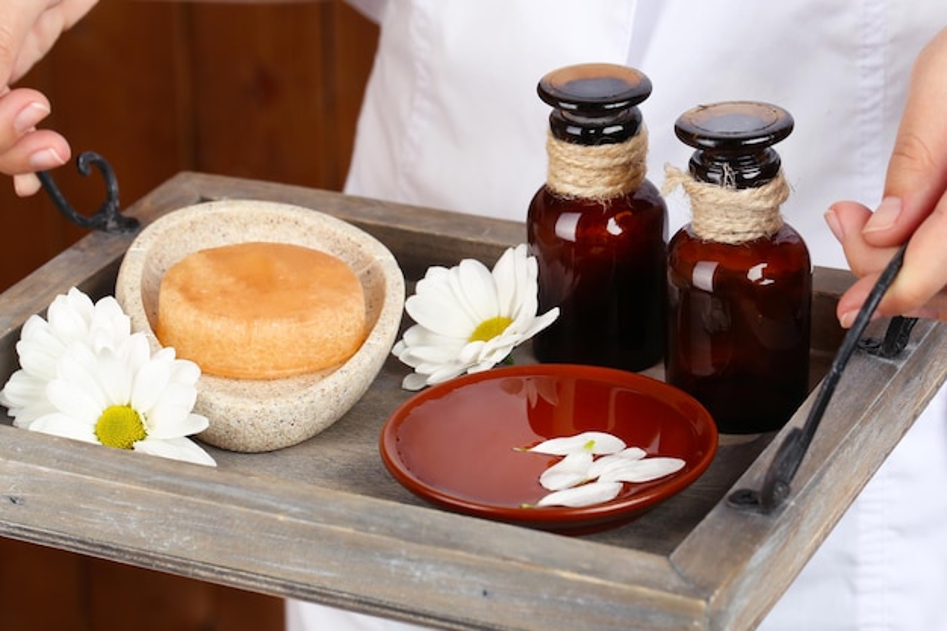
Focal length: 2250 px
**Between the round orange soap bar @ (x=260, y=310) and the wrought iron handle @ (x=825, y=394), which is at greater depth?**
round orange soap bar

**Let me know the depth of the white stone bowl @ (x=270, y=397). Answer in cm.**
86.3

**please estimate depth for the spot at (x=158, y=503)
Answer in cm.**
79.2

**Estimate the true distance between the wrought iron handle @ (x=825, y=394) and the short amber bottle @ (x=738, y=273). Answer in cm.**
10.3

